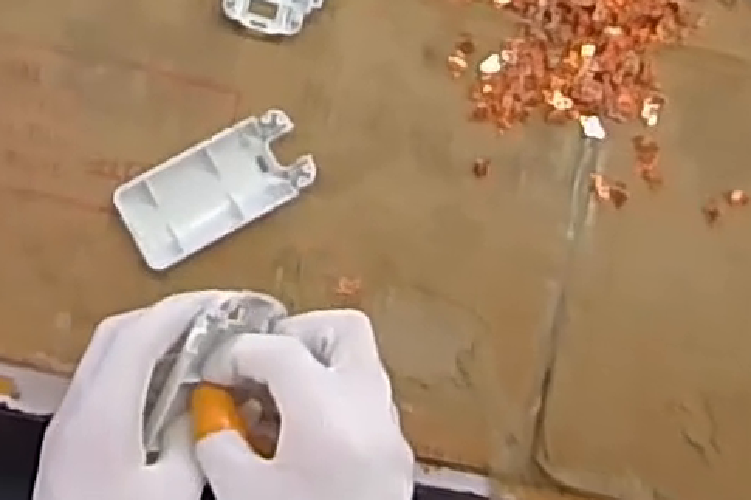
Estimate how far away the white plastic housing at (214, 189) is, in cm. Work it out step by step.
Edge pixels: (120, 221), (294, 124)
True size ≈ 10.0 cm
Apparent size = √((294 − 120)² + (221 − 124)²) = 199 px
Focal length ≈ 1040 px
Distance = focal length × true size ÷ apparent size = 1040 × 10.0 ÷ 199 = 52.3 cm
